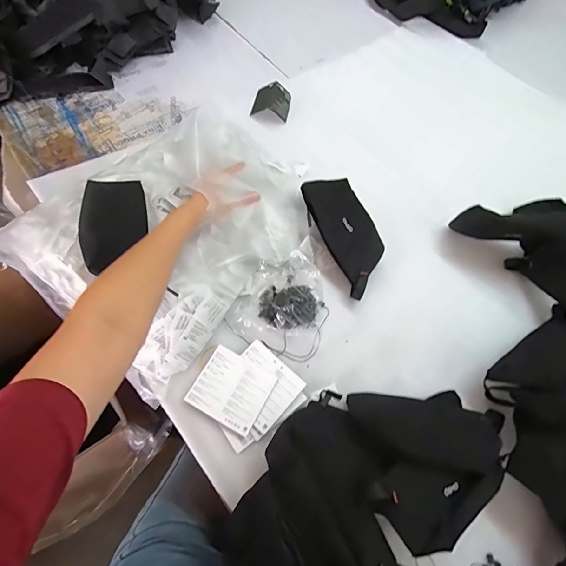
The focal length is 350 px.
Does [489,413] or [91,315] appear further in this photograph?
[489,413]

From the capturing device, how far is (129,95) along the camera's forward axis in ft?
2.534

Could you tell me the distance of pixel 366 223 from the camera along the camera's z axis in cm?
58.5

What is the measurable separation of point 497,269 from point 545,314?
10.1 cm

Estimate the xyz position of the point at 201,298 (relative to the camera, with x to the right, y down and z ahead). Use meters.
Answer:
(-0.115, 0.021, 0.491)

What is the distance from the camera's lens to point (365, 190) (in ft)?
2.216

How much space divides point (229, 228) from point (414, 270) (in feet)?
1.079

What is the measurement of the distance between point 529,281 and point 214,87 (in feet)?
2.448

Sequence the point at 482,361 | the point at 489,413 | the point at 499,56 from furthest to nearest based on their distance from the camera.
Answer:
the point at 499,56, the point at 482,361, the point at 489,413

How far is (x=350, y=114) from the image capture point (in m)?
0.790

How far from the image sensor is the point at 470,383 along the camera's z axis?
511 millimetres

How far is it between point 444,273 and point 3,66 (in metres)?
0.963

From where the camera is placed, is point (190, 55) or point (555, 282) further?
point (190, 55)

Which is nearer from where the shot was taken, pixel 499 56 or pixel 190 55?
pixel 190 55

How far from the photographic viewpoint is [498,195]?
69.3 cm

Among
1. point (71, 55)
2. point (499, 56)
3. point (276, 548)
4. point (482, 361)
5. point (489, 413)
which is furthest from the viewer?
point (499, 56)

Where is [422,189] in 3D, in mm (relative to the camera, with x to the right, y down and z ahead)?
(284, -191, 704)

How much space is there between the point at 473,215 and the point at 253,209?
376 millimetres

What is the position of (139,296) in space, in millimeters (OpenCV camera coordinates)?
(-146, 14, 352)

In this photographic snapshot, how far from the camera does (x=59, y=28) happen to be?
0.722 meters

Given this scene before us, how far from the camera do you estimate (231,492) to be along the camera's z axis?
442 mm

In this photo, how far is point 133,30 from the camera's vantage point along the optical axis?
807 mm

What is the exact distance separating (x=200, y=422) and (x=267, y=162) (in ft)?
1.521
